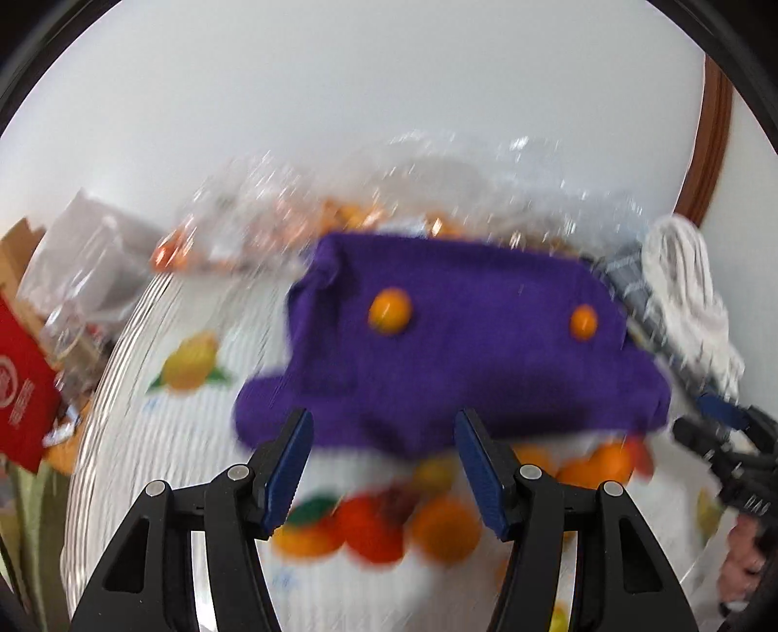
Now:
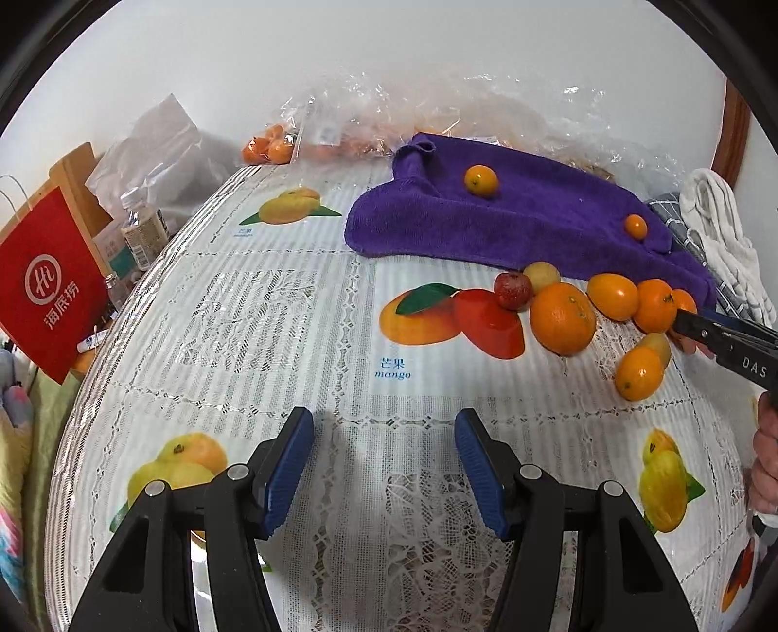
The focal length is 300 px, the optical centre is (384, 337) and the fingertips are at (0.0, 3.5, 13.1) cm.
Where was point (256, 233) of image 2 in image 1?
[162, 407]
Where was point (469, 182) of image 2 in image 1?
[373, 321]
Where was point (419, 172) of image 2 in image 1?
[311, 326]
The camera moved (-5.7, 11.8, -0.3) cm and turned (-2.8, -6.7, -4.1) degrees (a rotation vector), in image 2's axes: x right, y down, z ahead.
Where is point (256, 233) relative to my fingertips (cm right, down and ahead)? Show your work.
Same point in image 1: (162, 407)
Lens distortion: too large to triangulate
Depth by eye ≈ 21.3 cm
Right of the camera ≈ -10.1 cm
Down from the camera ≈ -8.3 cm
Offset = (right, down, depth) − fingertips = (-10.1, -8.3, 21.3) − (0.0, 3.5, 13.1) = (-10.1, -11.8, 8.2) cm
Between the fingers? no
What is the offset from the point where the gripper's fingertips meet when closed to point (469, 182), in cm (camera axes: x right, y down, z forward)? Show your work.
Same point in image 1: (373, 321)
Lens distortion: too large to triangulate
Depth by eye ≈ 24.2 cm
Right of the camera ≈ 7.9 cm
Down from the camera ≈ -14.4 cm
Offset = (right, down, depth) − fingertips = (7.9, -14.4, 24.2) − (0.0, 3.5, 13.1) = (7.9, -17.9, 11.1) cm
Between the fingers? no
